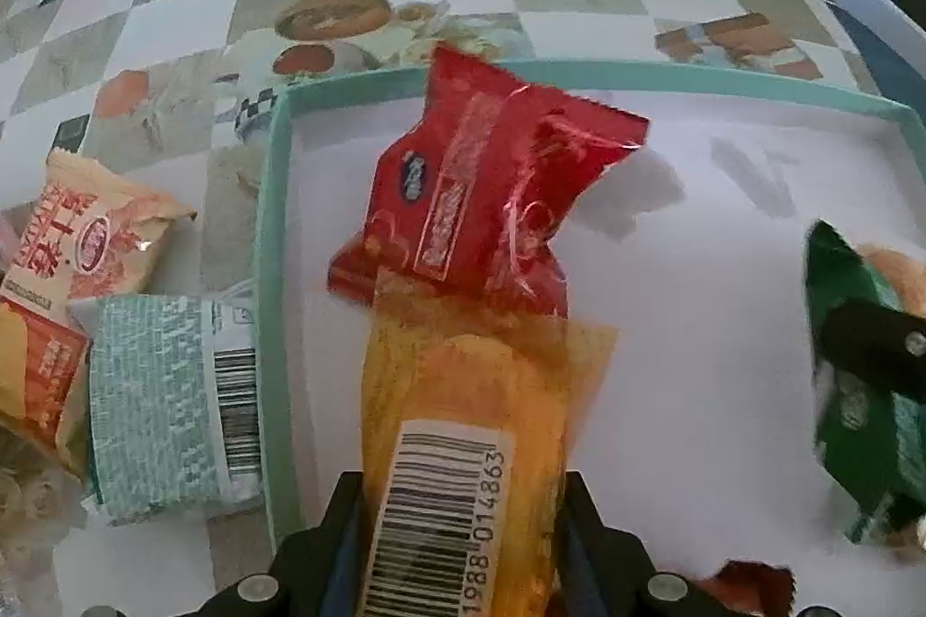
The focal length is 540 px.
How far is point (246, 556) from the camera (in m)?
0.146
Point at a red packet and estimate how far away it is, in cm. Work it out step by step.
Pixel: (469, 194)
Edges: (381, 156), (553, 234)
Apparent size = sqrt((553 - 381)^2 + (234 - 156)^2) = 189 px
Physical size: about 5.0 cm
Depth = focal length * physical size / apparent size = 540 * 5.0 / 189 = 14.3 cm
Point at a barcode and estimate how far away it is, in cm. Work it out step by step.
Pixel: (430, 576)
Edges: (375, 534), (495, 557)
Apparent size = sqrt((495 - 375)^2 + (557 - 534)^2) = 122 px
Physical size: about 2.3 cm
Depth = focal length * physical size / apparent size = 540 * 2.3 / 122 = 10.2 cm
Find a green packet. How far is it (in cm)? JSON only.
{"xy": [176, 444], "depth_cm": 12.5}
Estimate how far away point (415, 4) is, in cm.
21.1
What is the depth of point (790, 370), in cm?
16.6
